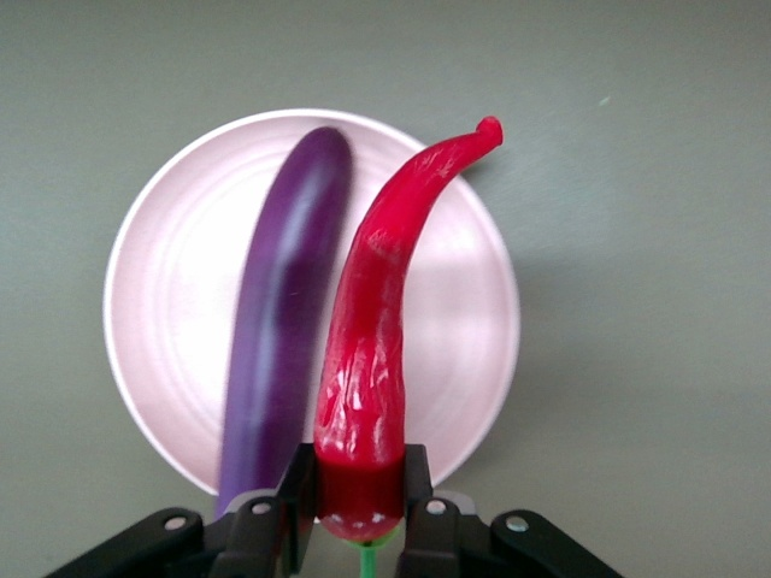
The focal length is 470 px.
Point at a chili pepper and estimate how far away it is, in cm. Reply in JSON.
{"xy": [374, 349], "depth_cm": 14.6}
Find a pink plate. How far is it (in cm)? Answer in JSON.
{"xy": [169, 361], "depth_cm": 23.8}
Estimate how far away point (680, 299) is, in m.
0.228
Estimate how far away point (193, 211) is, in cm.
23.1
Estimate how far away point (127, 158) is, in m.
0.242
